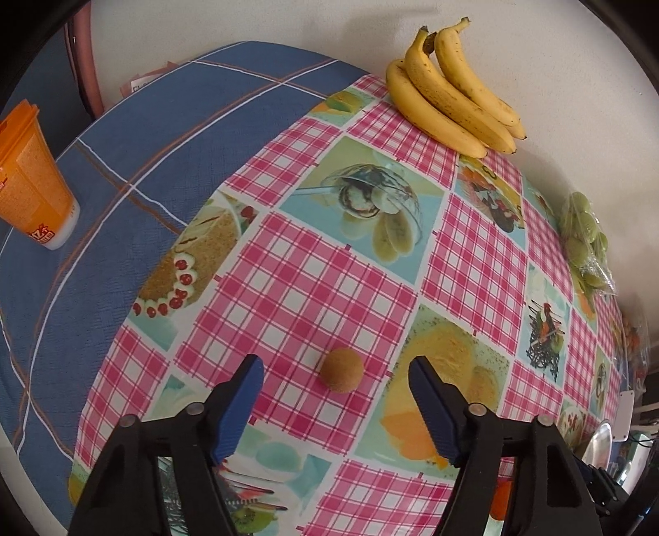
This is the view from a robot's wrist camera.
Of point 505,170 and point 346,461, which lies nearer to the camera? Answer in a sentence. That's point 346,461.
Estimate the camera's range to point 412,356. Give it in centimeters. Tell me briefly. Looks like 16.7 centimeters.
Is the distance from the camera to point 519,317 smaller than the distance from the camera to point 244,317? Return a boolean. False
